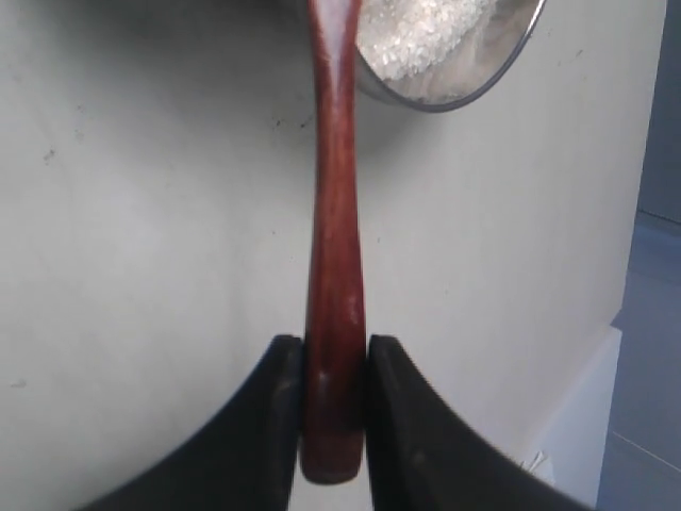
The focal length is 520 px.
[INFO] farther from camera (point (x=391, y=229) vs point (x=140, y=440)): Point (x=391, y=229).
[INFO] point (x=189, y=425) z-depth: 249mm.
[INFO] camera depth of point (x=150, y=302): 214mm.
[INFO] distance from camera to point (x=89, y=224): 187mm.
